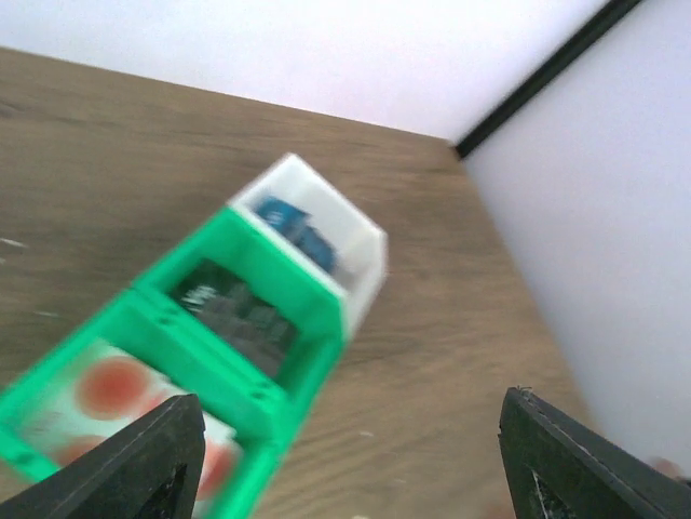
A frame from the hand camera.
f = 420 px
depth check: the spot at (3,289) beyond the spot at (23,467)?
Yes.
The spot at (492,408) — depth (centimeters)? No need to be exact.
The camera depth at the spot at (492,408) is 57 cm.
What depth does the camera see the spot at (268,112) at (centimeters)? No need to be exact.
The camera is separated from the spot at (268,112) by 61 cm.
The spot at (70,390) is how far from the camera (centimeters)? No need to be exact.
The estimated depth of the spot at (70,390) from the camera is 32 cm.
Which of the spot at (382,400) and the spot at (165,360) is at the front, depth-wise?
Between the spot at (382,400) and the spot at (165,360), the one closer to the camera is the spot at (165,360).
